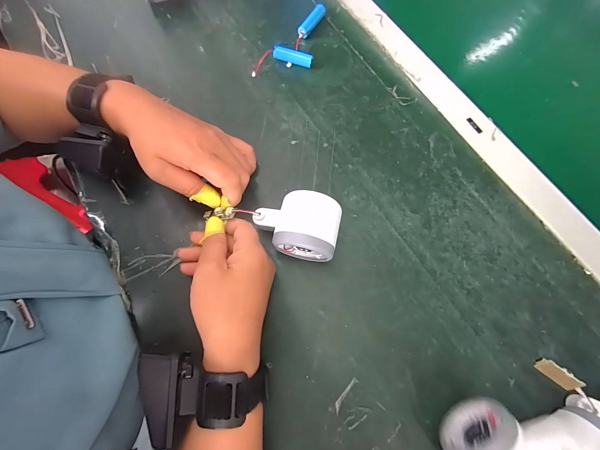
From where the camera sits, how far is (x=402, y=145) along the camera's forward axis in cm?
33.2

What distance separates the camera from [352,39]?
1.222ft

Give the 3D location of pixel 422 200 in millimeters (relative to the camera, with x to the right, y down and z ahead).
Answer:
(137, -27, 314)

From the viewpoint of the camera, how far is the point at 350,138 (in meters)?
0.333

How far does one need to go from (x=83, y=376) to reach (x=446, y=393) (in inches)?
12.18

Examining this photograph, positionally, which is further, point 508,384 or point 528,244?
point 528,244

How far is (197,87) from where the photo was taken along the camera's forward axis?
356mm

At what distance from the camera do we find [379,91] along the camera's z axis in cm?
35.2

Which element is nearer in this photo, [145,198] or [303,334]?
[303,334]

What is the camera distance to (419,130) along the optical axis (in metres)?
0.336

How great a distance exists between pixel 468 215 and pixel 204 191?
28.0 cm

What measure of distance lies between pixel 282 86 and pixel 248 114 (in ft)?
0.190

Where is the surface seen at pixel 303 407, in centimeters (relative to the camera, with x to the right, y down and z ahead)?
(0.3, 16.5, 25.5)

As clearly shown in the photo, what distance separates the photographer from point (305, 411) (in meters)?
0.253

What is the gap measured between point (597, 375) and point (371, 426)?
219mm

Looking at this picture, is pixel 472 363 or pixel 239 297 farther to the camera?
pixel 472 363

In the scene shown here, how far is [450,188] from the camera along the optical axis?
317mm

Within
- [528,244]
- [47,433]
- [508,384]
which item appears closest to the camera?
[47,433]

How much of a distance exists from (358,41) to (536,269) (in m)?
0.342

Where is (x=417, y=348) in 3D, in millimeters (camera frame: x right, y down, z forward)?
(114, 119, 271)

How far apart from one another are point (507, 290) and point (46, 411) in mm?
401

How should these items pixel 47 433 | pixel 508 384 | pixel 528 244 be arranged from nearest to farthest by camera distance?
1. pixel 47 433
2. pixel 508 384
3. pixel 528 244

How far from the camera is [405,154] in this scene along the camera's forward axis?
329 millimetres
